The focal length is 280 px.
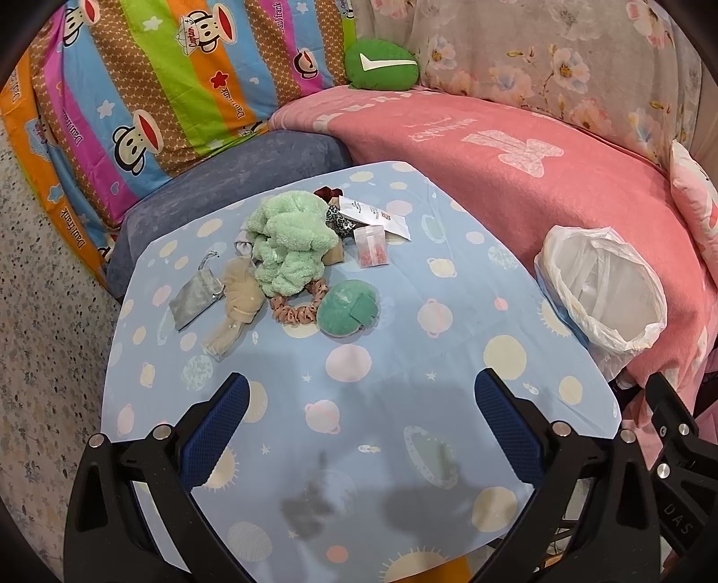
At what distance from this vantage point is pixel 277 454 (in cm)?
22.9

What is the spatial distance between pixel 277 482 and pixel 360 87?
4.705ft

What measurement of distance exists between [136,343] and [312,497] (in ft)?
1.170

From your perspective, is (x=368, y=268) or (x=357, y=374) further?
(x=368, y=268)

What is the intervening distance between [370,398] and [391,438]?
4.6 centimetres

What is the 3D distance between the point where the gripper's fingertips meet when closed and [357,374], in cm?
15.7

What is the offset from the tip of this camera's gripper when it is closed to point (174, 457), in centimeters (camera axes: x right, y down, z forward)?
(-5.4, 1.4, -7.4)

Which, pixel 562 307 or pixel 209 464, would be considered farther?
pixel 562 307

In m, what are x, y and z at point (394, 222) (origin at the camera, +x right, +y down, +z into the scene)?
(0.052, -0.103, 0.404)

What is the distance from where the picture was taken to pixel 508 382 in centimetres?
24.8

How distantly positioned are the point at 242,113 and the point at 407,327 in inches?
40.24

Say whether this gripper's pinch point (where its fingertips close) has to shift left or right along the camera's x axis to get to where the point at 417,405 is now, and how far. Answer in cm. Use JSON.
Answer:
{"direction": "right", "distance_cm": 5.6}

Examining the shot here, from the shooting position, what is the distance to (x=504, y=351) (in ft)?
0.890

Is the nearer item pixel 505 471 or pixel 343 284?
pixel 505 471

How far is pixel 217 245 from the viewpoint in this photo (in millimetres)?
456

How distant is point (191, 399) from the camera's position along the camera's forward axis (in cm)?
27.0

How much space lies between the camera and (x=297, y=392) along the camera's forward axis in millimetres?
272

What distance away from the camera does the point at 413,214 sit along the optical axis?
0.442 metres

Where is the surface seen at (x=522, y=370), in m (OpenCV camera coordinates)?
(0.176, 0.086, 0.253)

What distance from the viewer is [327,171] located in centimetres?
83.0

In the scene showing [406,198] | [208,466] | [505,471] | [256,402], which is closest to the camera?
[208,466]

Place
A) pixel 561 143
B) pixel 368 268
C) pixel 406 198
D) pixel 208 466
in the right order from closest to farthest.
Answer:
pixel 208 466 < pixel 368 268 < pixel 406 198 < pixel 561 143

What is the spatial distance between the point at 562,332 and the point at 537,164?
40.6cm

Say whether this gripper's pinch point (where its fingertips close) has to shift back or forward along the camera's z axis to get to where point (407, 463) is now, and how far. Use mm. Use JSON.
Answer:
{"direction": "forward", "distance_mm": 84}

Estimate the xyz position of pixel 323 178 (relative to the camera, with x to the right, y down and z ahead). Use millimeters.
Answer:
(-79, -247, 566)

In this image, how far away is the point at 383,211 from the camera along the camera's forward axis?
1.362ft

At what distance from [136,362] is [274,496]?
293 millimetres
